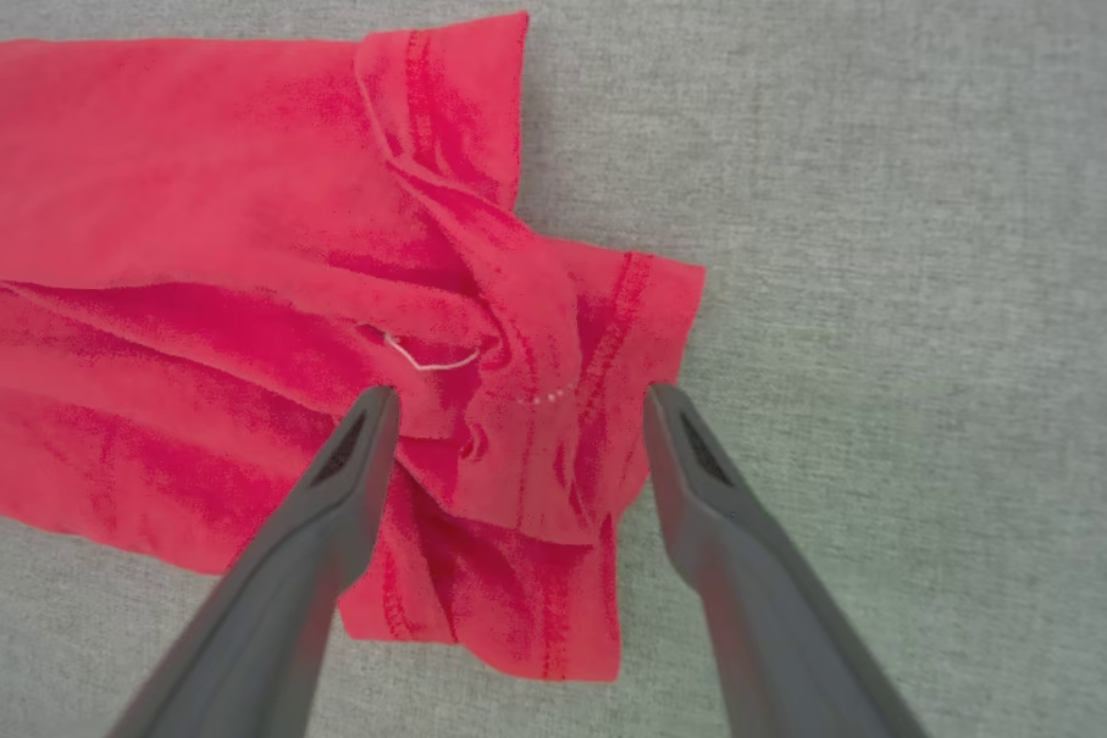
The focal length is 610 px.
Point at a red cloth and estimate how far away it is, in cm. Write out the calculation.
Location: (221, 205)
Opposite edges: (130, 549), (242, 42)
Apparent span = sqrt((242 - 130)^2 + (549 - 42)^2) = 519 px
Actual span: about 13.9 cm
Distance = focal length * actual span / apparent span = 610 * 13.9 / 519 = 16.3 cm
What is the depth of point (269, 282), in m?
0.14
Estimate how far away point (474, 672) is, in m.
0.15
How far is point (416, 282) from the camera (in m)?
0.14
